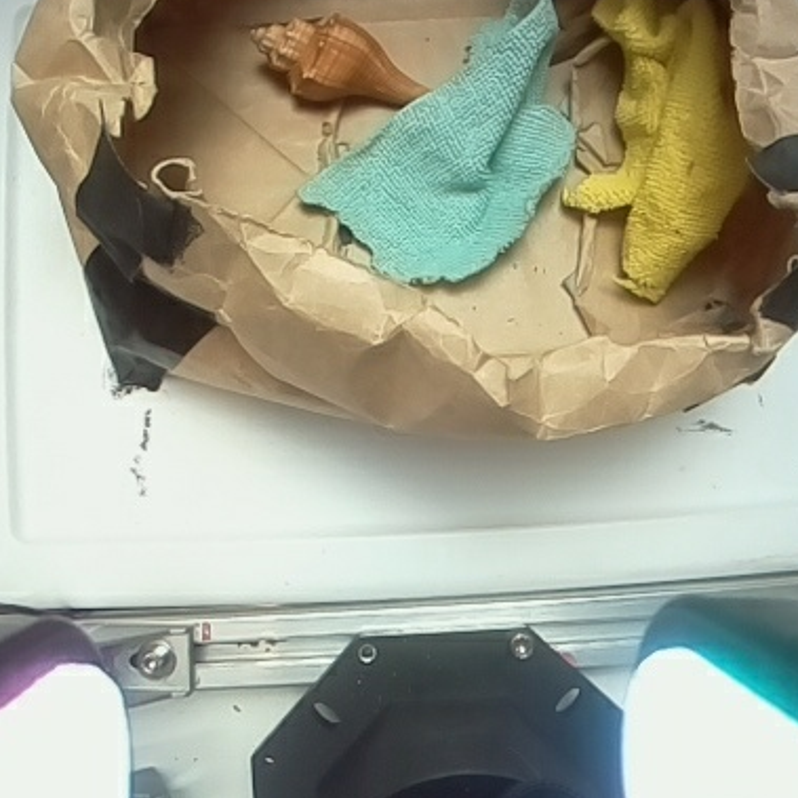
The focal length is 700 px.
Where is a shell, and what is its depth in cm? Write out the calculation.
Location: (333, 64)
Endpoints: (338, 101), (342, 17)
Size in pixels = sqrt((342 - 338)^2 + (101 - 17)^2) = 84 px
Actual size: about 3.3 cm
Distance from the camera = focal length * actual size / size in pixels = 700 * 3.3 / 84 = 27.5 cm
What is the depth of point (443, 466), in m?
0.291
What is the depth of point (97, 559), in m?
0.292
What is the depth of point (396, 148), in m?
0.285
